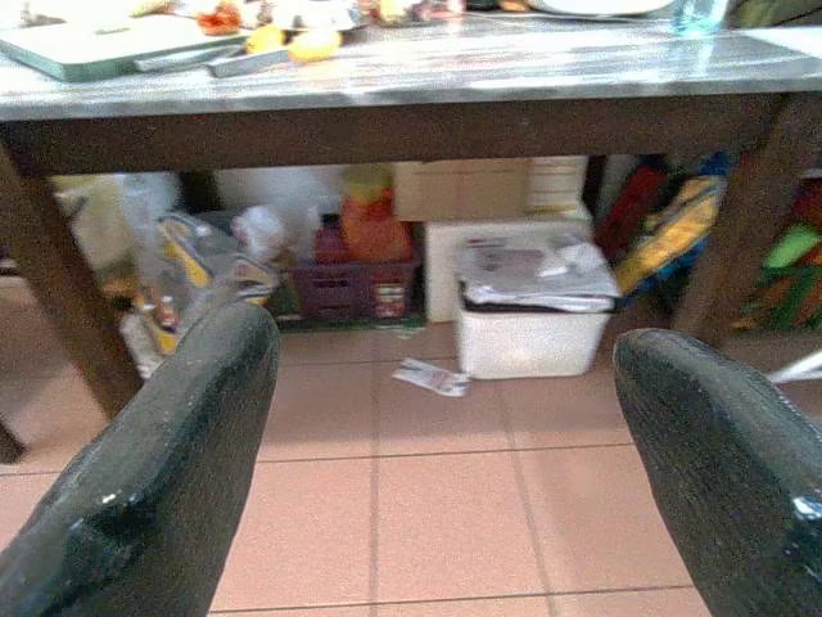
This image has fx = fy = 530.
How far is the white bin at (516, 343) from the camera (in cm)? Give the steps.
Physical size ≈ 28.8 cm
Edge pixels: (457, 339), (594, 350)
Size in pixels = √((594 - 457)² + (350 - 339)²) = 137 px
Depth = focal length · physical size / size in pixels = 530 · 28.8 / 137 = 111.4 cm
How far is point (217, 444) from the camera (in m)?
0.07
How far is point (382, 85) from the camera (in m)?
0.54
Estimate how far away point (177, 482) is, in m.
0.06
